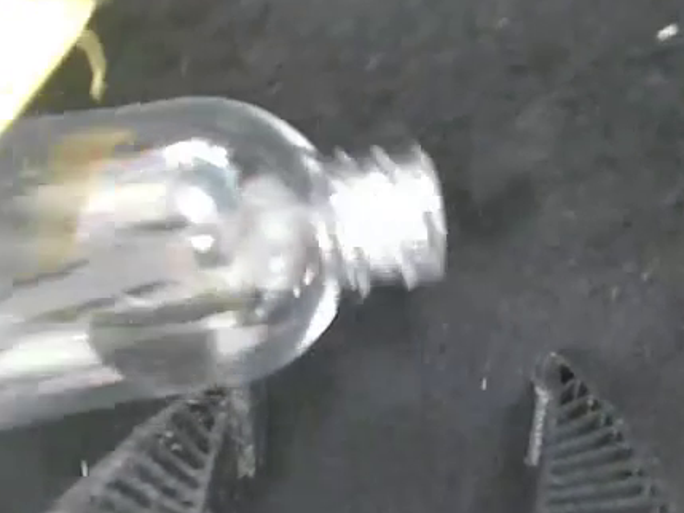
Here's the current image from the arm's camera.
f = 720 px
I'd like the distance from the camera to pixel (442, 367).
Answer:
12.8 centimetres
What depth would a depth sensor at the camera report for pixel (495, 435)?
Answer:
12.8 centimetres
Estimate depth: pixel (539, 236).
Answer:
12.5 centimetres
Depth to pixel (503, 368), please.
Answer:
12.8 centimetres
What distance separates pixel (568, 156) from the camera?
Answer:
12.3 centimetres
What's the distance to pixel (522, 74) from the camera position?
Answer:
12.2 centimetres
How distant is pixel (453, 88) from pixel (495, 435)?
Answer:
6.1 centimetres
